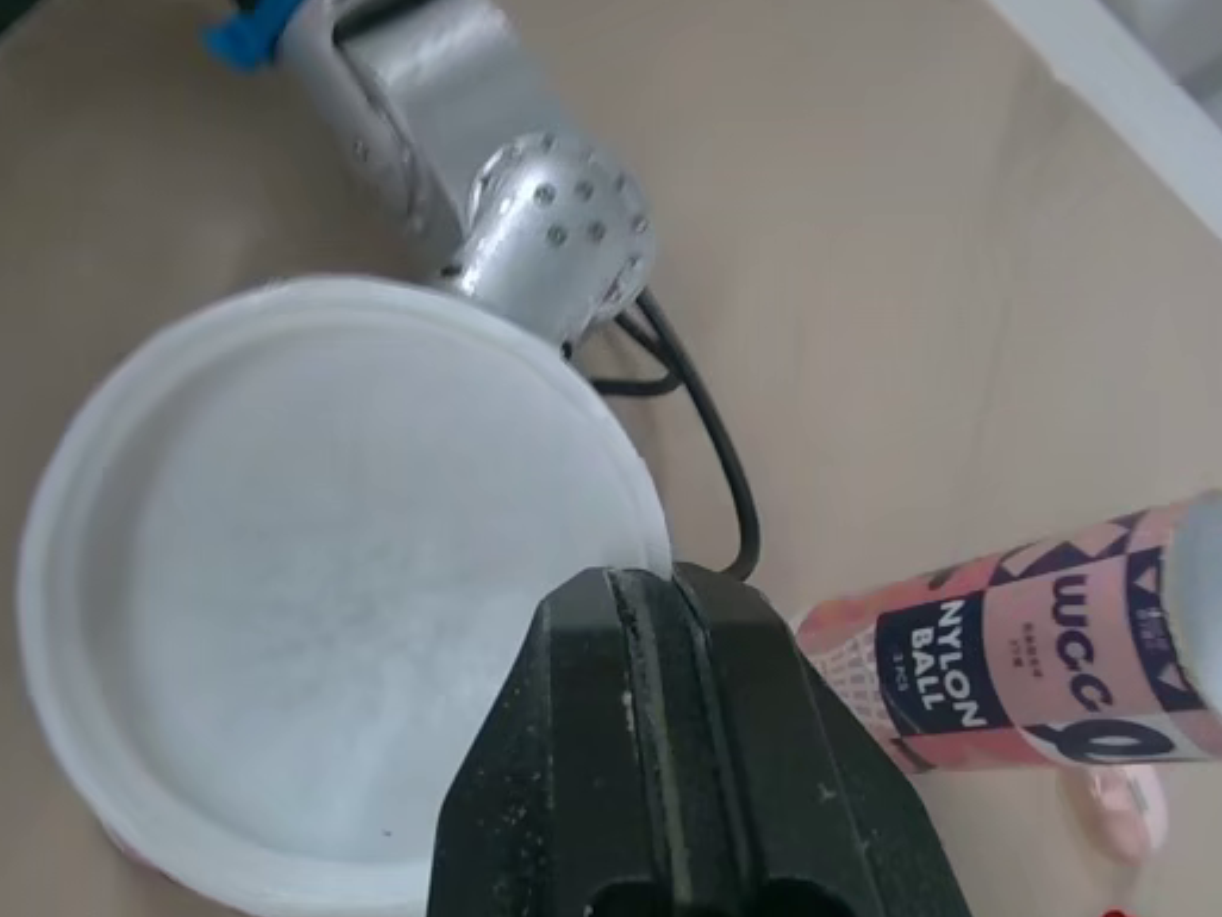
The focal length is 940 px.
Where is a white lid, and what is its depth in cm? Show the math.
Location: (325, 579)
Opposite edges: (128, 842), (495, 317)
Size in the image = √((495 − 128)² + (842 − 317)²) = 641 px
Real size ≈ 6.7 cm
Depth = focal length × real size ÷ size in the image = 940 × 6.7 ÷ 641 = 9.8 cm
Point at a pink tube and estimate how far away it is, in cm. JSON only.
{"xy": [1061, 651], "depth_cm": 23.9}
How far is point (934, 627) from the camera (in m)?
0.273
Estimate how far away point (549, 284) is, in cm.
23.9
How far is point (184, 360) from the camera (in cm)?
10.1
